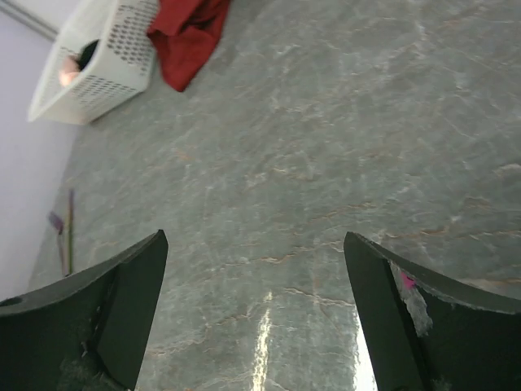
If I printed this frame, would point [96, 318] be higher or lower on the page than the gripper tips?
lower
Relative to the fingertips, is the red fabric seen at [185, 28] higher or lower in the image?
higher
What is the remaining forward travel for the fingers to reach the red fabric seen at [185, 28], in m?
0.396 m
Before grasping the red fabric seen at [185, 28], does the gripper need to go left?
yes
